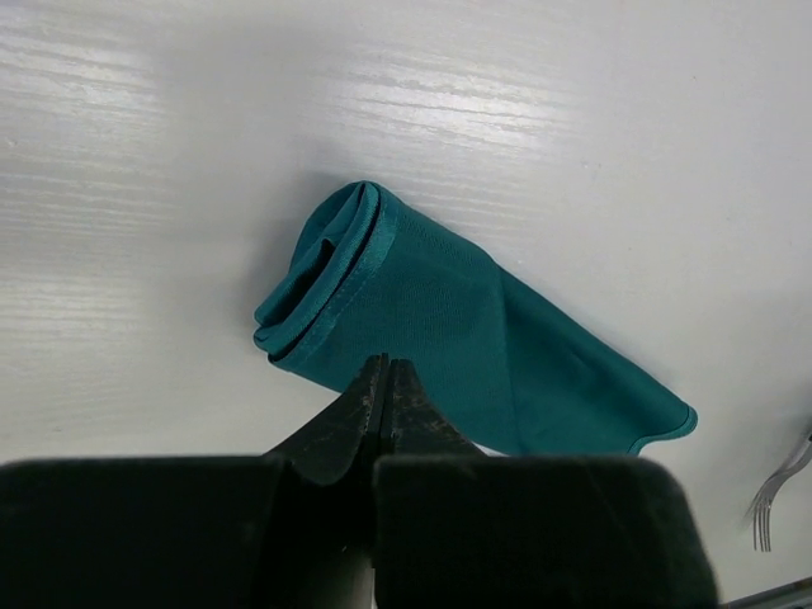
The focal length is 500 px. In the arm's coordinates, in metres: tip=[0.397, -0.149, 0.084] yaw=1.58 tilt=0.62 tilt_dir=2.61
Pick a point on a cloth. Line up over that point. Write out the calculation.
Cloth: pixel (378, 282)
Where the gripper would land: (352, 313)
Offset right in the image ~ 0.010 m
Offset up in the image ~ 0.011 m
Image right, in the arm's axes = (cos(yaw), sin(yaw)) = (cos(1.58), sin(1.58)) = (-0.009, 1.000)
Image up, in the arm's axes = (-sin(yaw), cos(yaw)) = (-1.000, -0.009)
Move = offset right * image right + offset up * image up = 0.010 * (-0.009, 1.000) + 0.011 * (-1.000, -0.009) = (-0.011, 0.010) m
New position = tip + move = (0.397, -0.149) + (-0.011, 0.010) = (0.386, -0.139) m
Length of the move = sqrt((-0.011)**2 + 0.010**2) = 0.015 m
Lined up before the move (within 0.02 m)? 0.015 < 0.02, so yes
